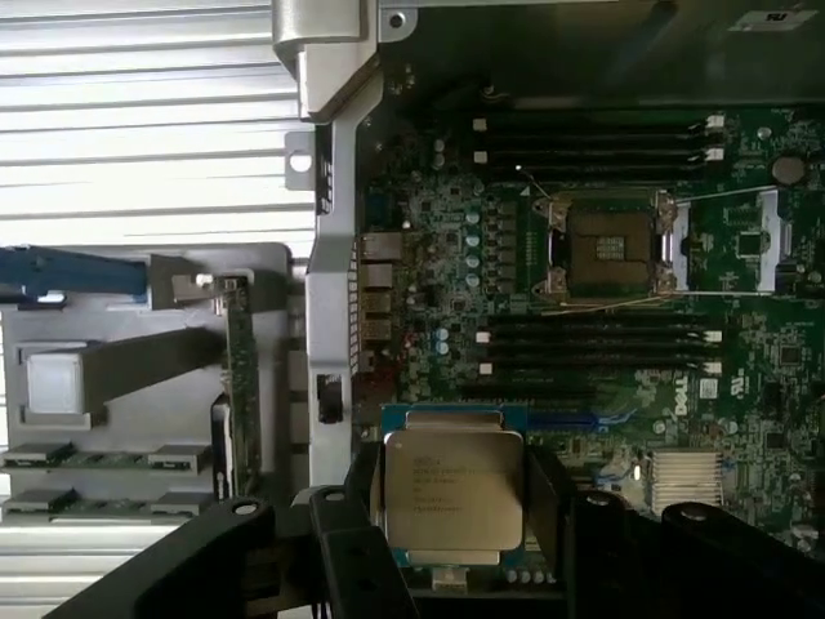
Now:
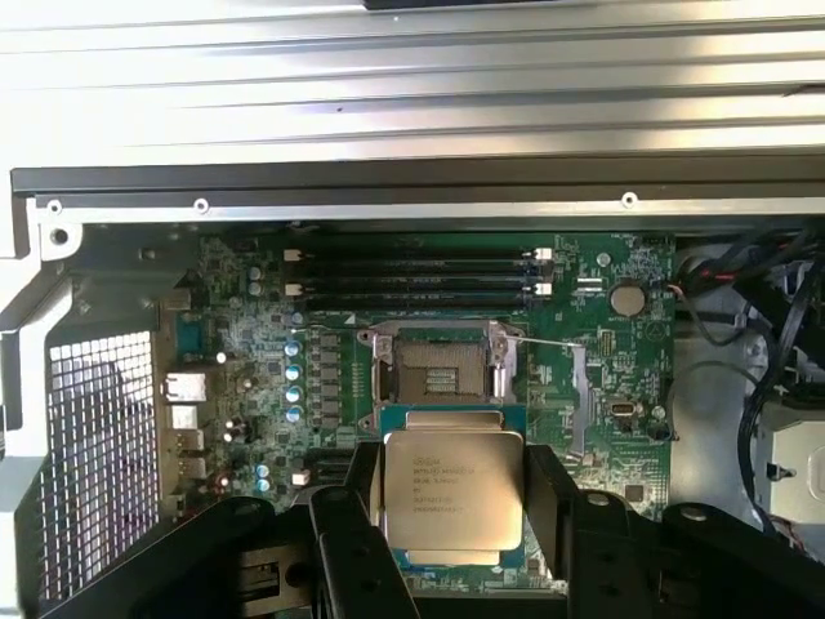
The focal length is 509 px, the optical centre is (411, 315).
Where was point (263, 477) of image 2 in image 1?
[443, 340]
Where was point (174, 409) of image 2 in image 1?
[370, 267]
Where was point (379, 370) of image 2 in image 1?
[552, 239]
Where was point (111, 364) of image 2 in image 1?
hidden
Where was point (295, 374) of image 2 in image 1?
[476, 240]
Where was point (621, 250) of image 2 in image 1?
[781, 124]
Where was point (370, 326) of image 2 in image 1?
[545, 197]
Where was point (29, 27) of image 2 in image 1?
out of view
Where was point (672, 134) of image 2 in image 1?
out of view
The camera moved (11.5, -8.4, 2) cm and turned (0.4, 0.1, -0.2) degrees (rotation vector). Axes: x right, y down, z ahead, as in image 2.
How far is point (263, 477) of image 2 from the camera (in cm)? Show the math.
Same point in image 1: (443, 340)
Lens distortion: small
Corrected for the turn = (443, 340) rotated by (-0.4, -0.1, 0.2) degrees = (442, 344)
Shift in x = 442 - 263 = 179 px
Pixels from centre = 442 - 411 = 31 px
Depth = (focal length * move right - pixels from centre * move ahead) / shift = (509 * 11.5 - 31 * 2) / 179 = (5853.5 - 62) / 179 = 5791.5 / 179 = 32.4 cm
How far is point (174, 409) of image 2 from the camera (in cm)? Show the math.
Same point in image 1: (370, 267)
Lens distortion: small
Corrected for the turn = (370, 267) rotated by (-0.4, -0.1, 0.2) degrees = (369, 270)
Shift in x = 369 - 174 = 195 px
Pixels from centre = 369 - 411 = -42 px
Depth = (focal length * move right - pixels from centre * move ahead) / shift = (509 * 11.5 - (-42) * 2) / 195 = (5853.5 - (-84)) / 195 = 5937.5 / 195 = 30.4 cm
